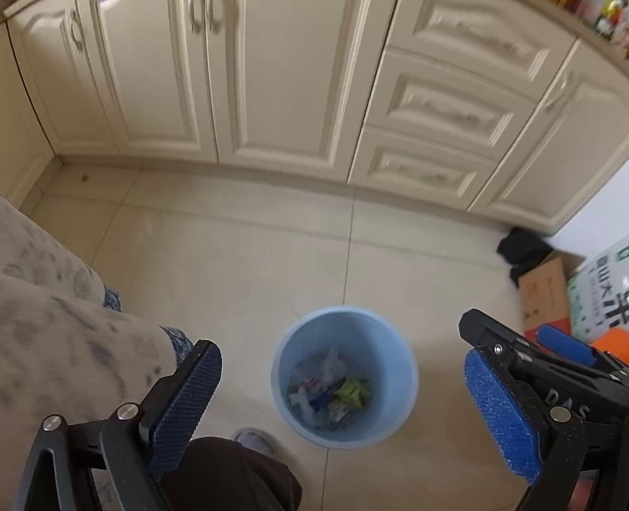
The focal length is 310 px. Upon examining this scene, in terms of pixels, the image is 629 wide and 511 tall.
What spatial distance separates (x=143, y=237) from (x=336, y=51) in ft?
2.394

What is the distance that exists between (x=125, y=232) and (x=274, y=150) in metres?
0.527

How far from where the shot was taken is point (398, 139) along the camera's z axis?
72.0 centimetres

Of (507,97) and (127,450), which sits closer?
(127,450)

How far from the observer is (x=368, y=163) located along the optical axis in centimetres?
80.3

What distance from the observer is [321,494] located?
57.8 centimetres

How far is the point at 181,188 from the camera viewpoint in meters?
0.968

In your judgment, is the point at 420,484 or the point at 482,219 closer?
the point at 420,484

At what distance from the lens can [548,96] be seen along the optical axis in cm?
51.4

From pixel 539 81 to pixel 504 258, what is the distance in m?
0.628

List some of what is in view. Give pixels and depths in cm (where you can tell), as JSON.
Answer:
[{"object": "green packet", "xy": [351, 392], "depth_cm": 65.2}, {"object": "light blue bin", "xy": [285, 360]}]

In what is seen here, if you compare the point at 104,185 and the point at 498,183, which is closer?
the point at 498,183

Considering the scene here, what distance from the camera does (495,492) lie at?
1.871ft

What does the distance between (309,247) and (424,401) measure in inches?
20.30

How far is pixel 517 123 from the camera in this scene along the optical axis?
1.979 feet

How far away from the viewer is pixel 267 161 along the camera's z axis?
0.829m

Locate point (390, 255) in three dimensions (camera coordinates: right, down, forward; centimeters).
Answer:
(21.8, 0.0, 91.1)

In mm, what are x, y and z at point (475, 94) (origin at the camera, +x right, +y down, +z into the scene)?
(339, -353, 568)
